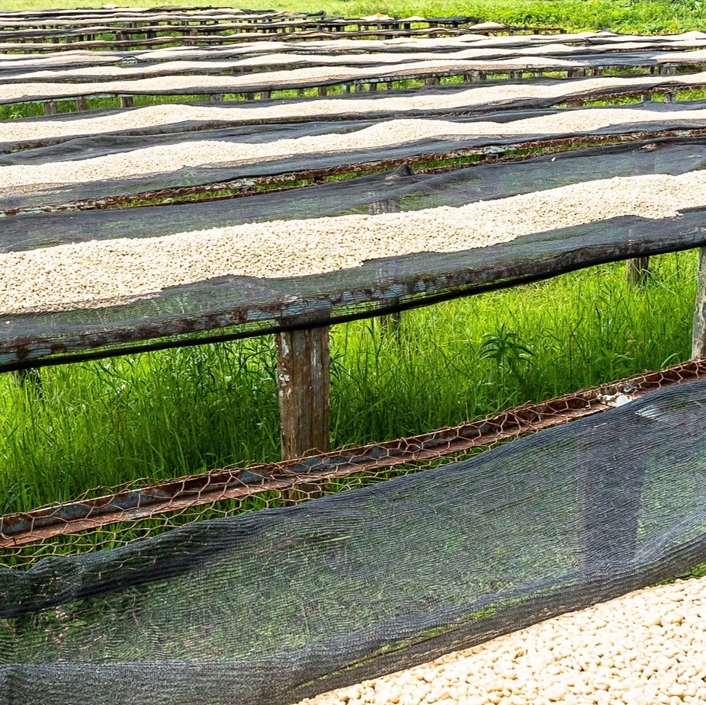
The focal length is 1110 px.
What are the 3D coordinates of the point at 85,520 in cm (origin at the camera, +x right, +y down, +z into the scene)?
(-59, 37, 246)

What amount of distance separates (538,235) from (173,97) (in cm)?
636

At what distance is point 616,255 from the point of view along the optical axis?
342 cm

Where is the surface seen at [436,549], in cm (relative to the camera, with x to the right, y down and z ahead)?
(17, 39, 220)

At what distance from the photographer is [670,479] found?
2454 millimetres

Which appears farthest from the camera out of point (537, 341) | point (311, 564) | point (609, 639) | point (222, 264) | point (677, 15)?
point (677, 15)

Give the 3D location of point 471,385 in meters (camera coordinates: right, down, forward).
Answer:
(0.39, 0.11, 3.60)

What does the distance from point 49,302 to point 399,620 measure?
4.93 feet

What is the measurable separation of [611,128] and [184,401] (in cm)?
372

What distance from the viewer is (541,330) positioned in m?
4.17

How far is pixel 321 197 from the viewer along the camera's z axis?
4550 millimetres

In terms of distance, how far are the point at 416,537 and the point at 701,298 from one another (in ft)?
6.54

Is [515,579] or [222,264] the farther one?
[222,264]

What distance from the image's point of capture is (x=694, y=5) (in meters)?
22.2

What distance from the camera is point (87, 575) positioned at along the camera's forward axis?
2044mm

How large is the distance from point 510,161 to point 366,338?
4.49 ft

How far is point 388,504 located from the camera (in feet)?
7.63

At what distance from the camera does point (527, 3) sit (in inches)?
975

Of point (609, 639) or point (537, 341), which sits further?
point (537, 341)

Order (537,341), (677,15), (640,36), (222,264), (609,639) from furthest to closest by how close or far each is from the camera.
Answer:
(677,15)
(640,36)
(537,341)
(222,264)
(609,639)

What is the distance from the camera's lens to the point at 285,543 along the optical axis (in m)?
2.20

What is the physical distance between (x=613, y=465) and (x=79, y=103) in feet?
23.4

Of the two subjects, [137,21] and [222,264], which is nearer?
[222,264]
